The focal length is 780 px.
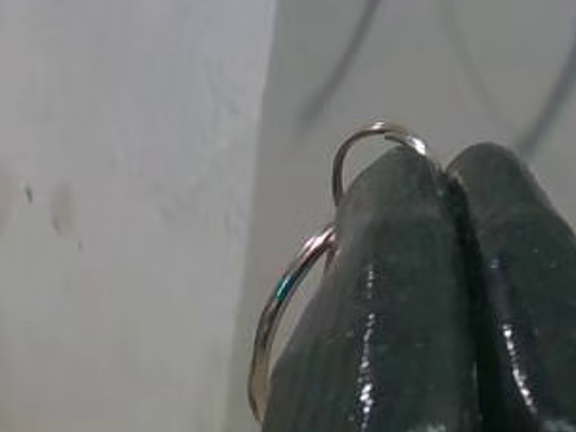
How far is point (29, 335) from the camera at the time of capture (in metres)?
0.421

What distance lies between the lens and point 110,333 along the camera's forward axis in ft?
1.122

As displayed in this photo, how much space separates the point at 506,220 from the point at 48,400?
1.215 feet

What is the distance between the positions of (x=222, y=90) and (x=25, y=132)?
17.2 cm

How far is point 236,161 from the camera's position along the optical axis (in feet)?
0.822

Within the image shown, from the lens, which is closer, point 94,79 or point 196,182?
point 196,182

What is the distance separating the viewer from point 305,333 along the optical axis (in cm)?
6.9

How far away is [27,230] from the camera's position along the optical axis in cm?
40.7

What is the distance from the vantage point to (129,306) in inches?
12.83

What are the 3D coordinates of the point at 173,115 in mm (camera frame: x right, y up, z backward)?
(-40, 36, -279)

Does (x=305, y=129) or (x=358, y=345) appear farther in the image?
(x=305, y=129)

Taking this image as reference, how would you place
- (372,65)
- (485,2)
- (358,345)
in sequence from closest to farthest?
(358,345)
(485,2)
(372,65)

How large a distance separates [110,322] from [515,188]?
0.921ft

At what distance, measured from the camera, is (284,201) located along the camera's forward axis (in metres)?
0.230

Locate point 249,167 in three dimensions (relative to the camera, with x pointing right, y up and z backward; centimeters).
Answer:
(-1.2, 1.6, -24.5)

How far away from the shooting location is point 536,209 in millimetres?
77

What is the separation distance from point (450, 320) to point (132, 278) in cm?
26.6

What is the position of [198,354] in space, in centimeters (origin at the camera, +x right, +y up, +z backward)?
(-3.1, -4.8, -28.5)

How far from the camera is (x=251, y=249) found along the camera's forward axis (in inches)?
9.81

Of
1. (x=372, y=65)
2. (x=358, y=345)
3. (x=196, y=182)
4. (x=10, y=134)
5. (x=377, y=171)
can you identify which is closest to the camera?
(x=358, y=345)

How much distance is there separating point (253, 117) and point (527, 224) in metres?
0.171

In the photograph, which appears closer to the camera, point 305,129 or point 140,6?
point 305,129
